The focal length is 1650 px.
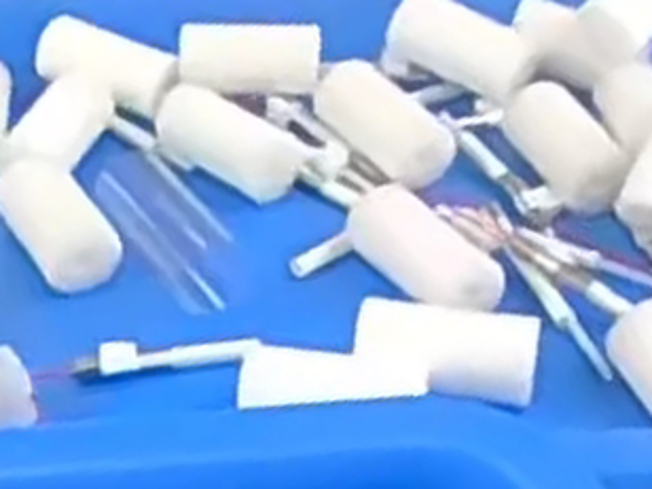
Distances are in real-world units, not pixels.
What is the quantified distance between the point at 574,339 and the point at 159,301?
0.101m

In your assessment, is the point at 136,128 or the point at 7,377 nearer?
the point at 7,377

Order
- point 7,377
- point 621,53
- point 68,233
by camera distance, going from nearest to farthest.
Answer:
point 7,377
point 68,233
point 621,53

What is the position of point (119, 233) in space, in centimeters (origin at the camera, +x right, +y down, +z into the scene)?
(-5.2, -0.3, 41.5)

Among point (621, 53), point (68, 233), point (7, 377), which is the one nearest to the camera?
point (7, 377)

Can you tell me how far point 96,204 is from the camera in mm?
423

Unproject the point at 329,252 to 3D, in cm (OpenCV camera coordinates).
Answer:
(0.1, 0.2, 41.9)

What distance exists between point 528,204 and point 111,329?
11.6cm

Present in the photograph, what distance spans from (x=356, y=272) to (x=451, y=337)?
4.8 cm

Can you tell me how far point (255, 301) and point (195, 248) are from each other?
0.077ft

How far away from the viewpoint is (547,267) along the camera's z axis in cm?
41.0

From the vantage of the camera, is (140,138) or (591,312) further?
(140,138)

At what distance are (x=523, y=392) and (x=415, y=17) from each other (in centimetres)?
14.4

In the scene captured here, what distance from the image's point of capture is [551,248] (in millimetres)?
416

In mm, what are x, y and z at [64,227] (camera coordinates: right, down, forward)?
(-66, -4, 411)

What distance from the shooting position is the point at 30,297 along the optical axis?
1.361ft

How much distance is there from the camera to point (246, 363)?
365mm

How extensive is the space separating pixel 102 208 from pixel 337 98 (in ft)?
0.256

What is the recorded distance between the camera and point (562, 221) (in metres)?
0.438

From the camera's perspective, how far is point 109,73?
474mm

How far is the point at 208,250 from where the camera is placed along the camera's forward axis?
419 mm

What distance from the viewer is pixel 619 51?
0.462 meters
